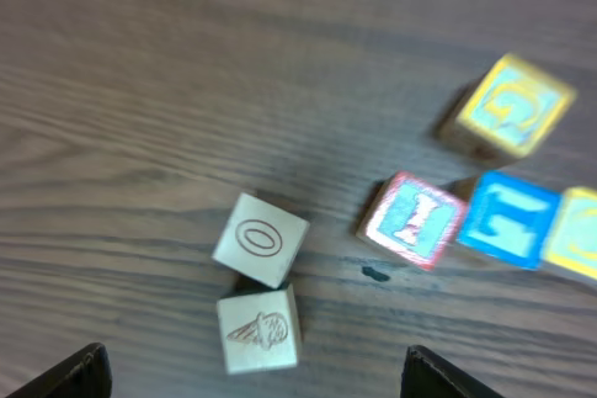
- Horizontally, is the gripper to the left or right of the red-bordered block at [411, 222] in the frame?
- Left.
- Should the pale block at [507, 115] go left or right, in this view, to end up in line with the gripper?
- Left.
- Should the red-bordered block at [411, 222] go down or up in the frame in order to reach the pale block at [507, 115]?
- Up.
